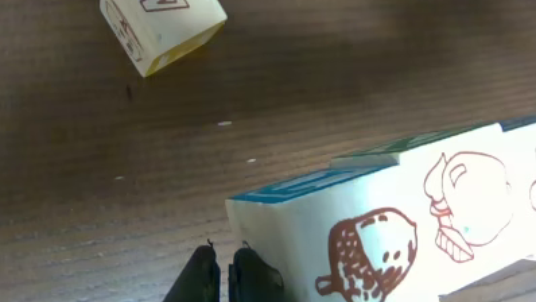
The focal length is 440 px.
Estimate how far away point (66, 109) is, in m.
0.154
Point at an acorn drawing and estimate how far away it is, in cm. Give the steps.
Pixel: (372, 240)
Endpoints: (346, 301), (389, 208)
Size in pixels = √((389 − 346)² + (301 − 208)²) = 102 px
Physical size ≈ 2.0 cm
Distance from the camera = focal length × physical size / size in pixels = 440 × 2.0 / 102 = 8.6 cm
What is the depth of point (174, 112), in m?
0.166
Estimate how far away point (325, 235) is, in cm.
8.1
